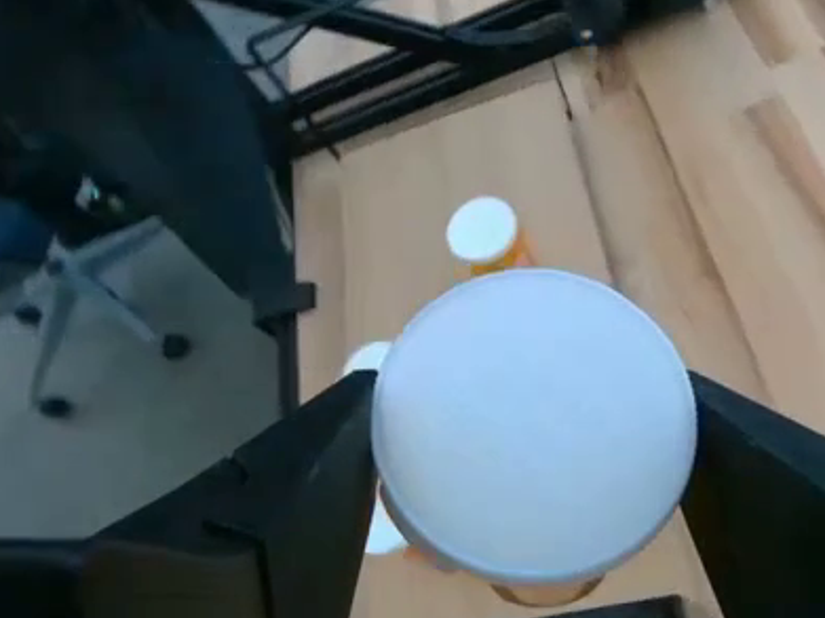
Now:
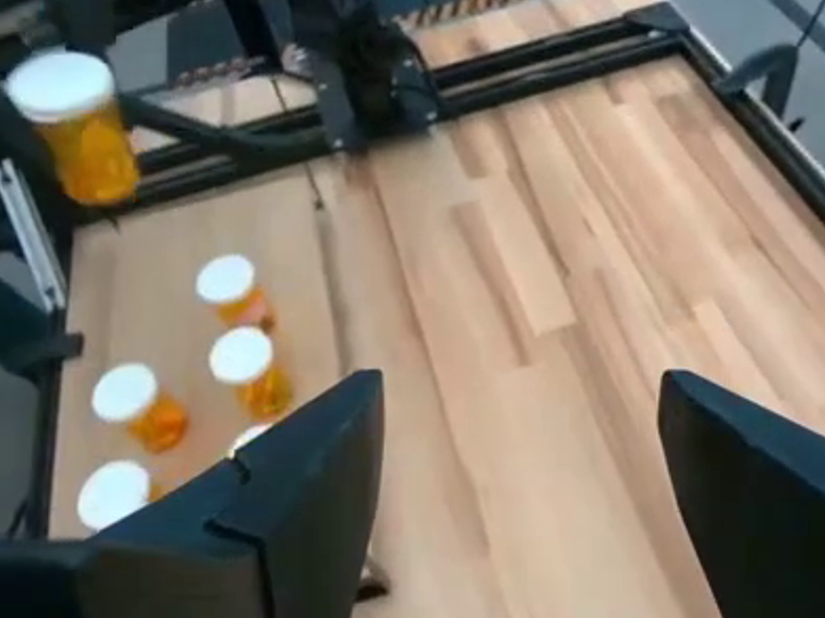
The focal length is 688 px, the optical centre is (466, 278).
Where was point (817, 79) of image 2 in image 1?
out of view
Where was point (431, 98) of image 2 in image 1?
out of view
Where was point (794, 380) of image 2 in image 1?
out of view
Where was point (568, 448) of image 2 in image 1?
out of view
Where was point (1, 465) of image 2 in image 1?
[245, 373]
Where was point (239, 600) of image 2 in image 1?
on the gripper
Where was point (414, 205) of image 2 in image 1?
[693, 107]
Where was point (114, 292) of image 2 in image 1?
[344, 232]
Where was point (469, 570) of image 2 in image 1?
hidden
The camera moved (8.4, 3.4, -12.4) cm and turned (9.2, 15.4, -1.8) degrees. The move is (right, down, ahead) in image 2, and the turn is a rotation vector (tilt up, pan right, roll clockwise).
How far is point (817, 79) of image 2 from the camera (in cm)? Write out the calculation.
Match in image 1: out of view, so can't triangulate
Estimated depth ≈ 201.5 cm
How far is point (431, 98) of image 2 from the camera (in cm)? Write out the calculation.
Match in image 1: out of view, so can't triangulate
Estimated depth ≈ 76.5 cm
